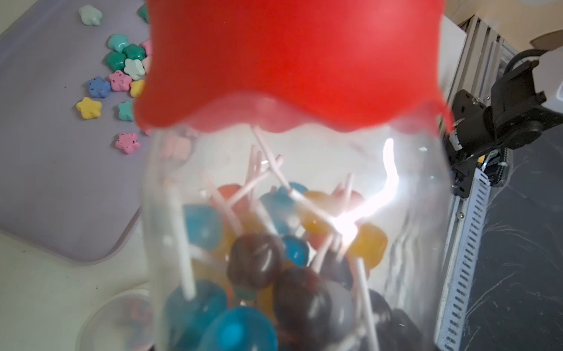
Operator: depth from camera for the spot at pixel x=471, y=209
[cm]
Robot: about 40.0 centimetres
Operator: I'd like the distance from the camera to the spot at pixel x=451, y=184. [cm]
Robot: about 40.3 centimetres
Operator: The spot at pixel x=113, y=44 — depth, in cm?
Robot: about 32.7 centimetres
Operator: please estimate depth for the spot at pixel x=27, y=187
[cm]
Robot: about 27.5 centimetres
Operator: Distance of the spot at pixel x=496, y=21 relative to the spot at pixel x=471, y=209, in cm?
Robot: about 42.6 centimetres
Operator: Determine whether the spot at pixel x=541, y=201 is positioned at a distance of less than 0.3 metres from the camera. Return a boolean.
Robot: false
